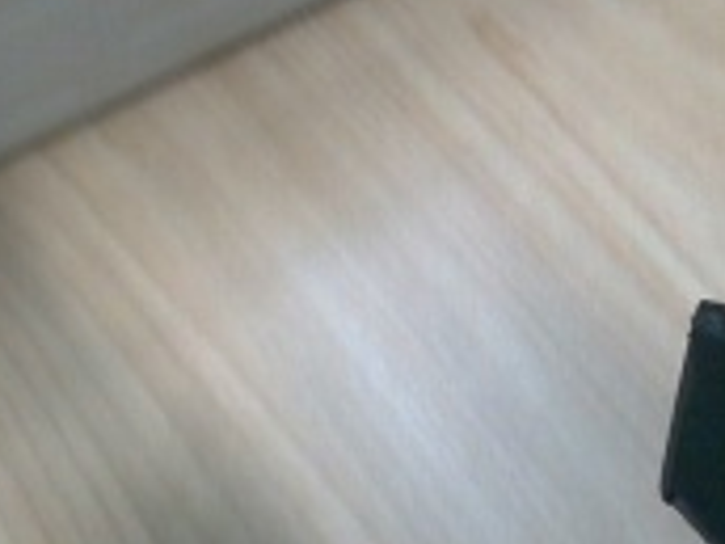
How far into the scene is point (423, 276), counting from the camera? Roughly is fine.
Approximately 8 inches.

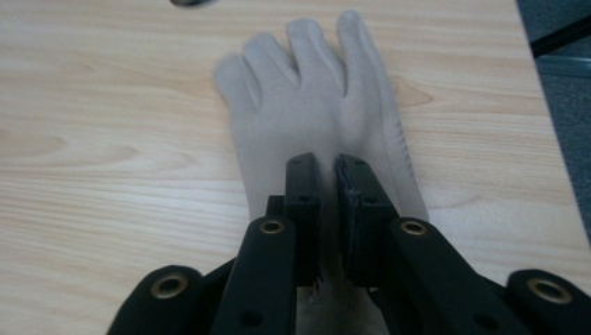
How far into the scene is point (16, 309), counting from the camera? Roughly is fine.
Approximately 5 inches.

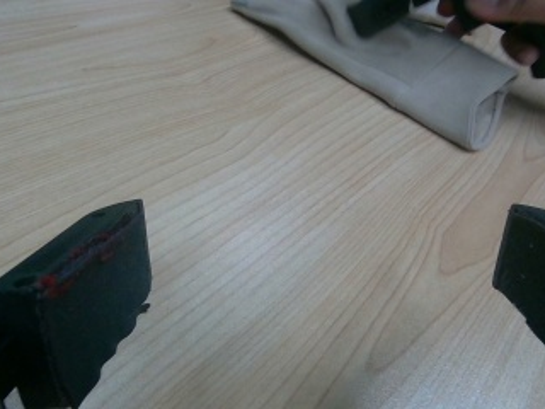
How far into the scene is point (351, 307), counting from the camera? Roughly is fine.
Approximately 6 inches.

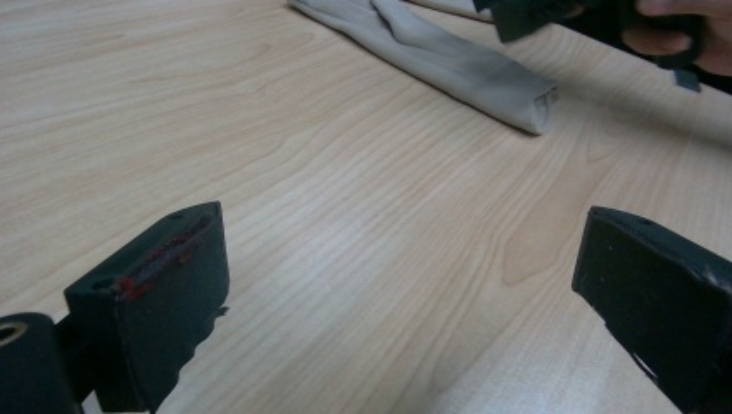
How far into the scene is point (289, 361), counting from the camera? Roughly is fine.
Approximately 5 inches.

